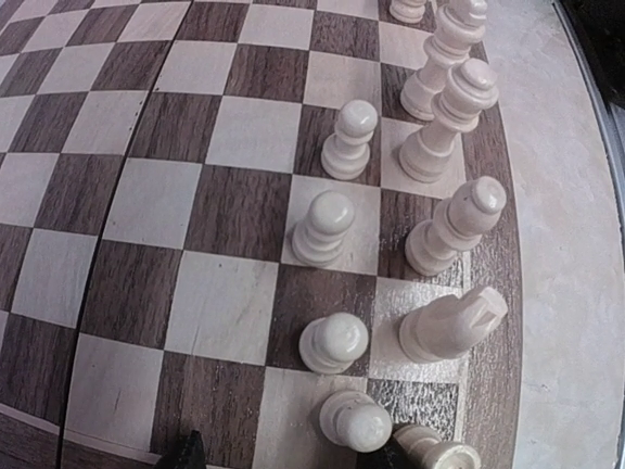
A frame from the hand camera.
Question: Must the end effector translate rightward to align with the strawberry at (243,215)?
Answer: Strawberry not found.

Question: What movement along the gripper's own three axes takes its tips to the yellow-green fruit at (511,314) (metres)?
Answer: Can't see any yellow-green fruit.

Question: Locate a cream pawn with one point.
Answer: (354,421)

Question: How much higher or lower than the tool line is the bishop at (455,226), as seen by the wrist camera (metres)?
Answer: 0.056 metres up.

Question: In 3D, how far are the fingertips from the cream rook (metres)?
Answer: 0.042 metres.

